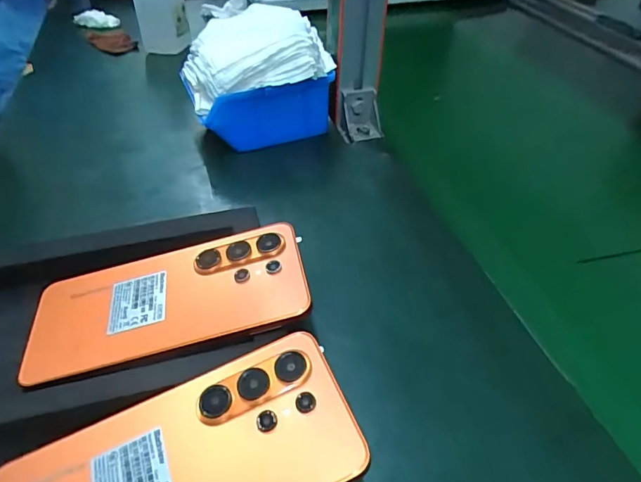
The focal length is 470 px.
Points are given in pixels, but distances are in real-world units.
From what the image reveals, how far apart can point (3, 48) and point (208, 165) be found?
0.840 m

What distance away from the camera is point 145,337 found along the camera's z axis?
0.266 metres

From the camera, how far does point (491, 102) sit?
1.174 m

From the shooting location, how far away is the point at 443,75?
1.076m

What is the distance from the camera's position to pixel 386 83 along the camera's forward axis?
3.487 feet

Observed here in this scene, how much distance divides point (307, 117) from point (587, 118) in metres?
1.021

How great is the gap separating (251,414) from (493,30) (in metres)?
0.977

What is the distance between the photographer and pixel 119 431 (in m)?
0.229

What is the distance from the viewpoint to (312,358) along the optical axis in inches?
9.44

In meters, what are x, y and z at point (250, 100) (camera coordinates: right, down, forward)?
(-0.063, -0.126, 0.421)

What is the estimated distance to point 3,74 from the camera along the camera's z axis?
997 mm

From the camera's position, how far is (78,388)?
24.6 cm

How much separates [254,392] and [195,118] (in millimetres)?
357

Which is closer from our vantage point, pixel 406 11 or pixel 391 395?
pixel 391 395

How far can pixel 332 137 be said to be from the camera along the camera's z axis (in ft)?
1.617

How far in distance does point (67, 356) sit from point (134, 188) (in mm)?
190

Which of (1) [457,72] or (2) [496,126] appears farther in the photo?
(2) [496,126]

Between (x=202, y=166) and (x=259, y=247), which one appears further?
(x=202, y=166)

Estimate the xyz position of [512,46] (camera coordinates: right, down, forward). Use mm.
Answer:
(415, -422, 1032)

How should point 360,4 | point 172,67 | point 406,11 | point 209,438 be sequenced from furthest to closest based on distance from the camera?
point 406,11
point 172,67
point 360,4
point 209,438

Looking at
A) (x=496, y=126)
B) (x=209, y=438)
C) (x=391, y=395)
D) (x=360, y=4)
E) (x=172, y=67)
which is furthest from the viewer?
(x=496, y=126)

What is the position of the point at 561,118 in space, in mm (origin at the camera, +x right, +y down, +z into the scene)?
(605, -308, 1207)

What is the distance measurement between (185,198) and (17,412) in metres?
0.218
